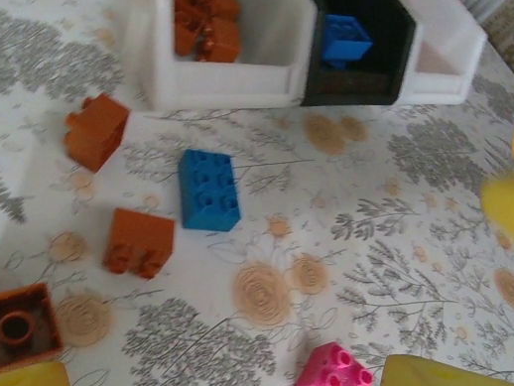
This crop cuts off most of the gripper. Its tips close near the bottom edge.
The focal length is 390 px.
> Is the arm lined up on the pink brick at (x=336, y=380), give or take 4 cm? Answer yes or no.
No
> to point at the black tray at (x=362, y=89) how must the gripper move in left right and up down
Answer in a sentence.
The alignment correction needed for the black tray at (x=362, y=89) in the tool frame is 12.1 cm to the right and 4.1 cm up.
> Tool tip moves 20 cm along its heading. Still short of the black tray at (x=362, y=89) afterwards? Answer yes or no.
Yes
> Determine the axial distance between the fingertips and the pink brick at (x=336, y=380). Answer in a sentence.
Counting only the direction the gripper points, the pink brick at (x=336, y=380) is ahead of the jaw tips by 8.4 cm.
